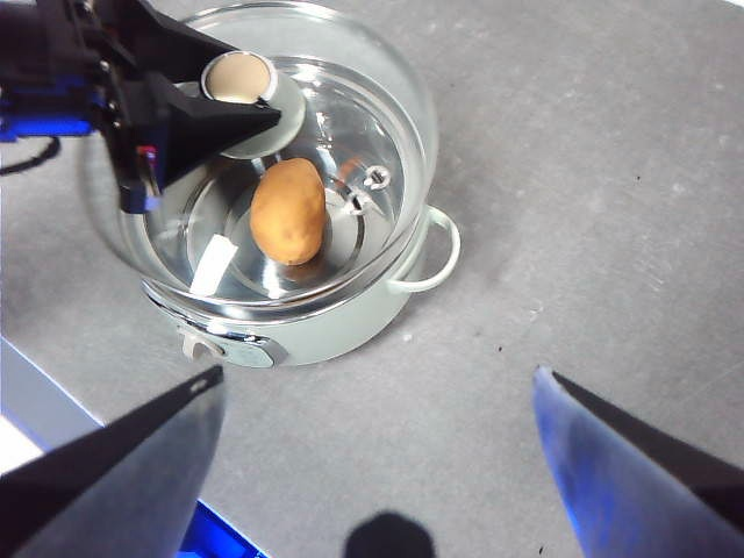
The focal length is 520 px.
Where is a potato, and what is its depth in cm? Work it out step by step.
Location: (287, 206)
Opposite edges: (287, 159), (287, 264)
Size in pixels = 264 - 159 = 105 px
Real size ~ 9.0 cm
Depth = focal length * real size / size in pixels = 520 * 9.0 / 105 = 44.6 cm
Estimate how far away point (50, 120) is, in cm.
28.0
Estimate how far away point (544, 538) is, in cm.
42.3
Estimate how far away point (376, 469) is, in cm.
44.7
